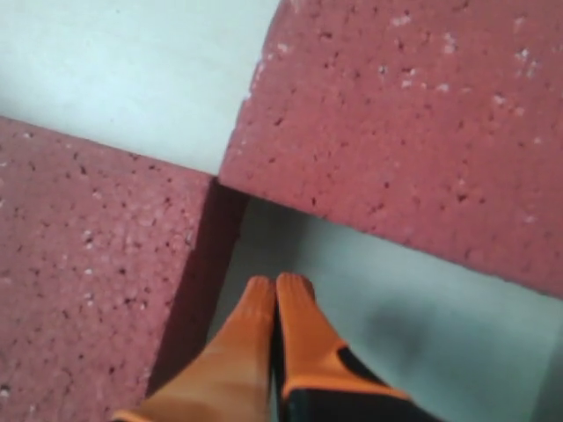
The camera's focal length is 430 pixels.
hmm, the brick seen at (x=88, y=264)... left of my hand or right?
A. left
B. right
A.
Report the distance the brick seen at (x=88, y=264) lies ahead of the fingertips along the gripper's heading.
0.6 centimeters
